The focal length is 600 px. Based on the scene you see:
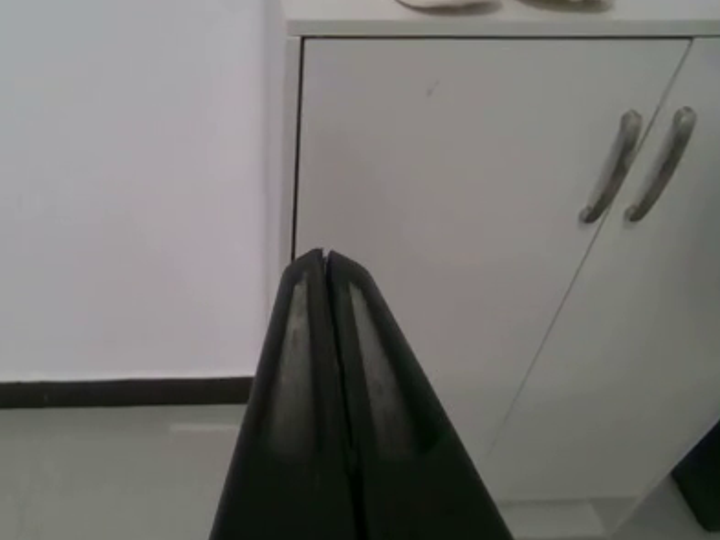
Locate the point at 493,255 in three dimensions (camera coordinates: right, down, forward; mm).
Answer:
(85, -9, 408)

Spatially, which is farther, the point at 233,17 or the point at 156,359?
the point at 156,359

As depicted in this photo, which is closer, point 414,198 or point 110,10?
point 414,198

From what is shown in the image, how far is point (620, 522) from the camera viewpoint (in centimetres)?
73.9

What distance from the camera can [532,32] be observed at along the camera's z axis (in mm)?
313

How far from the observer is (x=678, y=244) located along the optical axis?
0.43 metres

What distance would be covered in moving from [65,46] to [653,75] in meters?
0.44

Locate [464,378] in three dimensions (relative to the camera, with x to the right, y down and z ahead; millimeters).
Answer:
(82, 88, 499)

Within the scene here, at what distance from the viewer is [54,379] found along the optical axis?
2.400 ft

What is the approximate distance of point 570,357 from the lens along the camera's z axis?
1.645ft

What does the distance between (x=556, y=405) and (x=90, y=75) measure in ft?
1.64

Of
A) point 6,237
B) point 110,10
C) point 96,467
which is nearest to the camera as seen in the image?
point 110,10

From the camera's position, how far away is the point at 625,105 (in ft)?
1.15

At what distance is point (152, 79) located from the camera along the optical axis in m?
0.51

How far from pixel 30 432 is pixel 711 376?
2.511 ft

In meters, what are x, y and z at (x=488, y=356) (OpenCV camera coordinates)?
(0.098, 0.068, 0.483)

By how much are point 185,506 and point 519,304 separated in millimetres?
497

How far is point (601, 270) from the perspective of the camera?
437 millimetres

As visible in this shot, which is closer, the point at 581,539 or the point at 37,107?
the point at 37,107

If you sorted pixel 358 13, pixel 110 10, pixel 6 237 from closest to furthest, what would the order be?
pixel 358 13, pixel 110 10, pixel 6 237

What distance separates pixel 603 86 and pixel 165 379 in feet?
2.03

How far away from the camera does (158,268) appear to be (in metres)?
0.65

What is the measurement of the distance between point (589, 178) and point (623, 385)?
23.6cm
